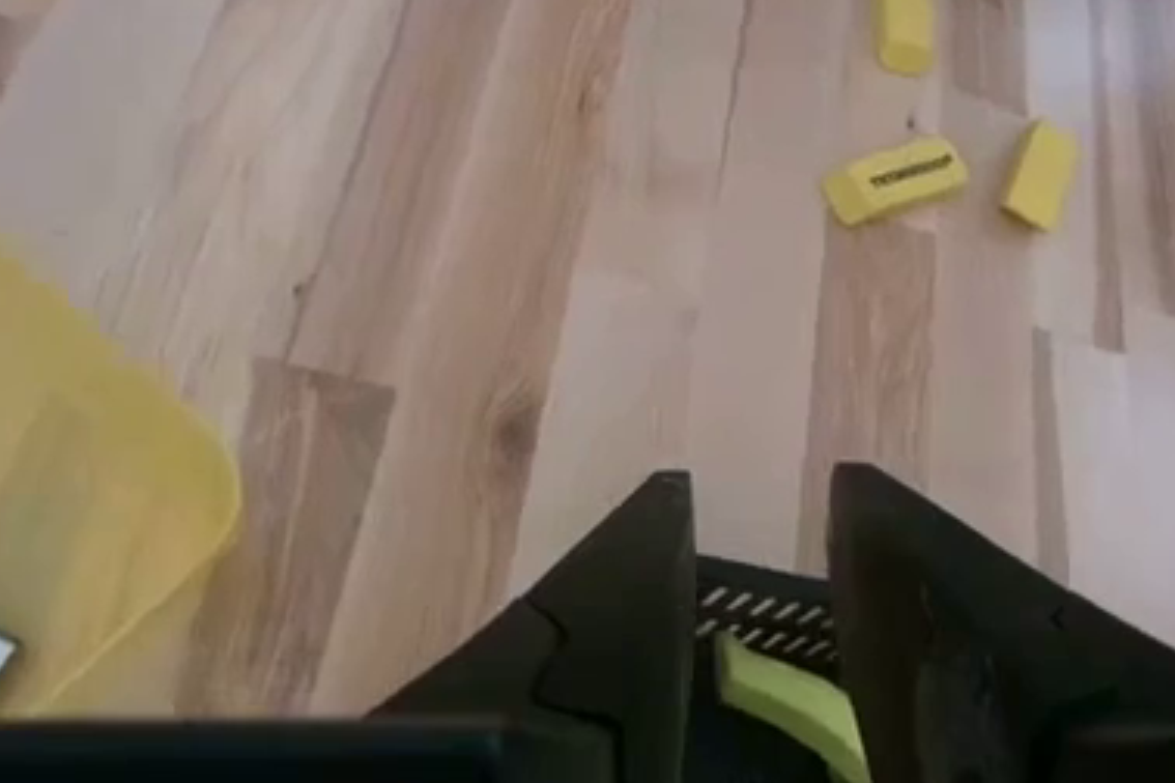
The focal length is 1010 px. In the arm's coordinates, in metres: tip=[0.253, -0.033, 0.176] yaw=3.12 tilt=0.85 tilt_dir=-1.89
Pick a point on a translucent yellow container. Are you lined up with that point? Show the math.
Translucent yellow container: pixel (32, 480)
Going straight down, the gripper lands at: (496, 694)
Error right in the image ~ -0.124 m
Error up in the image ~ 0.047 m
Image right, in the arm's axes = (cos(yaw), sin(yaw)) = (cos(3.12), sin(3.12)) = (-1.000, 0.022)
Image up, in the arm's axes = (-sin(yaw), cos(yaw)) = (-0.022, -1.000)
Move = error right * image right + error up * image up = -0.124 * (-1.000, 0.022) + 0.047 * (-0.022, -1.000) = (0.123, -0.050) m
New position = tip + move = (0.253, -0.033) + (0.123, -0.050) = (0.376, -0.083) m
Distance to move = sqrt(0.123**2 + (-0.050)**2) = 0.133 m
Lined up (within 0.02 m)? 0.133 >= 0.02, so no
